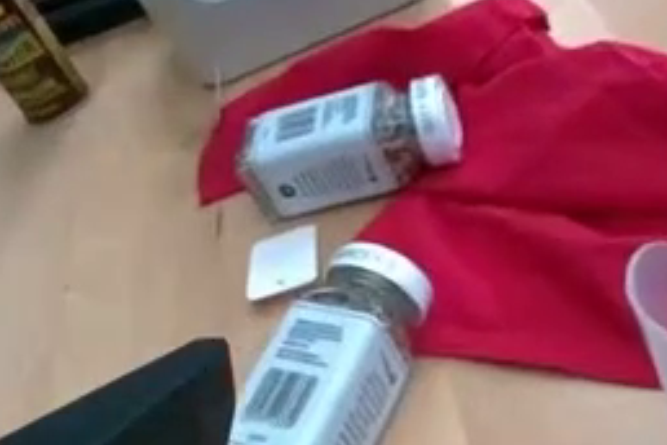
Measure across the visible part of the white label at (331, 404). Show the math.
Real size ≈ 5.3 cm
Edges: (253, 367), (381, 429)
Apparent size = sqrt((381 - 253)^2 + (429 - 367)^2) = 142 px
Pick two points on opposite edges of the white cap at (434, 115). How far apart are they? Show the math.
Real size ≈ 4.2 cm
Edges: (422, 79), (450, 162)
Apparent size = sqrt((450 - 422)^2 + (162 - 79)^2) = 88 px
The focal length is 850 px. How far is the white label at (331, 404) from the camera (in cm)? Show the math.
Depth = focal length * real size / apparent size = 850 * 5.3 / 142 = 31.7 cm
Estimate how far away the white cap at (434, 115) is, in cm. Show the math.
Depth = focal length * real size / apparent size = 850 * 4.2 / 88 = 40.6 cm
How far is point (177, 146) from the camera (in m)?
0.516
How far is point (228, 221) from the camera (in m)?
0.449
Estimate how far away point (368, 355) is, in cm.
30.9
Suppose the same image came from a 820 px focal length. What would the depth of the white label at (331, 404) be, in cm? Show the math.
Depth = focal length * real size / apparent size = 820 * 5.3 / 142 = 30.6 cm
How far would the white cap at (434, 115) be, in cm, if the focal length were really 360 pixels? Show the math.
Depth = focal length * real size / apparent size = 360 * 4.2 / 88 = 17.2 cm
